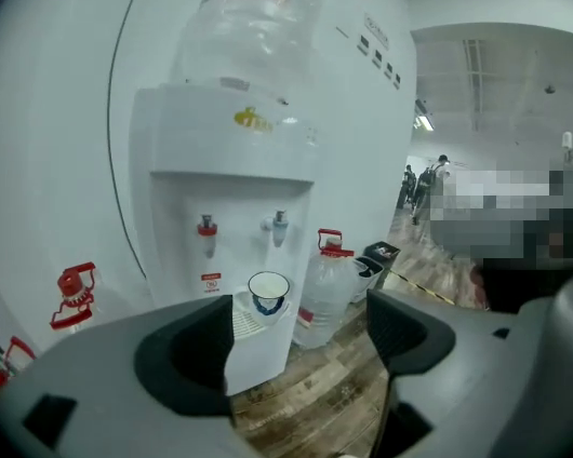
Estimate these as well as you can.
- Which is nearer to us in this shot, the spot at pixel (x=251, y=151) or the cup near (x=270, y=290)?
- the spot at pixel (x=251, y=151)
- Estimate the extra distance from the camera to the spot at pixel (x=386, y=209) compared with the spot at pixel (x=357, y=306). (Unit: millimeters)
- ~154 millimetres
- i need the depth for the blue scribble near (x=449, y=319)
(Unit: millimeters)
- The camera can't see the blue scribble from here.
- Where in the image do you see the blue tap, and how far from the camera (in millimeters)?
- (x=277, y=223), 251 millimetres
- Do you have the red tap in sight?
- yes
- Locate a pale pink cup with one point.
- I'd need a view that shows the pale pink cup, and this one doesn't.
